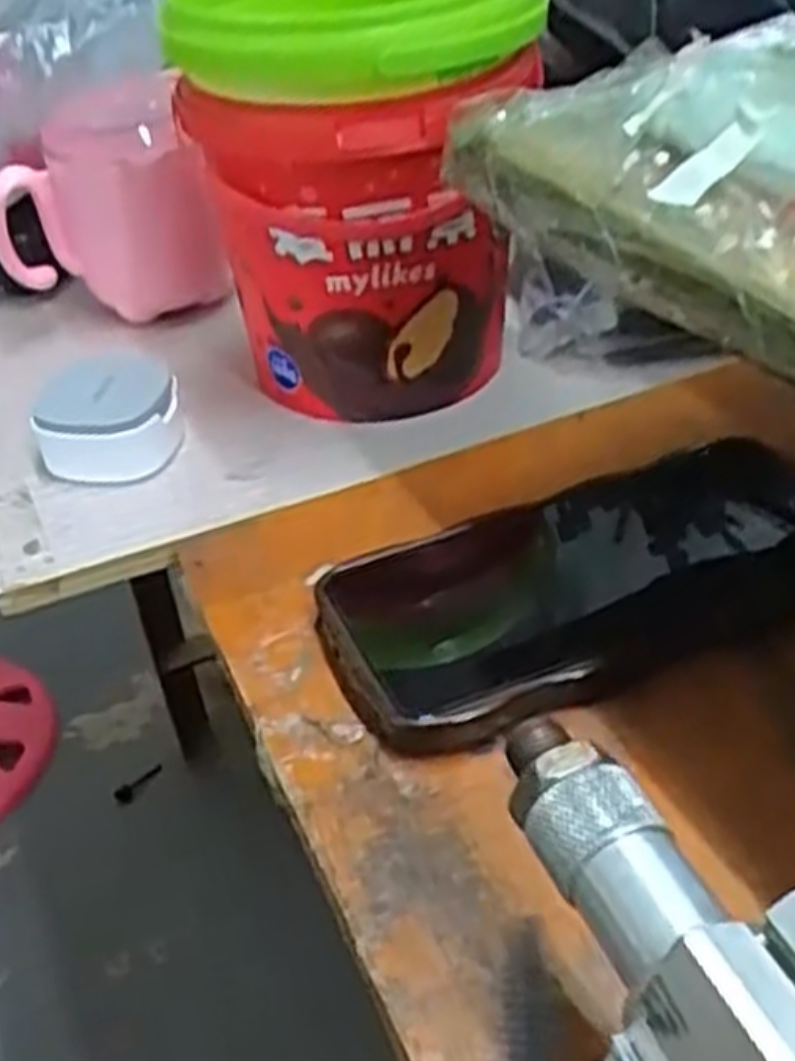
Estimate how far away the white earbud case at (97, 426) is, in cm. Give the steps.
Opposite edges: (30, 419), (183, 419)
Physical span ≈ 6.1 cm
Span in pixels = 183 - 30 = 153 px
Focal length ≈ 1160 px
Depth = focal length × physical span / span in pixels = 1160 × 6.1 / 153 = 46.2 cm
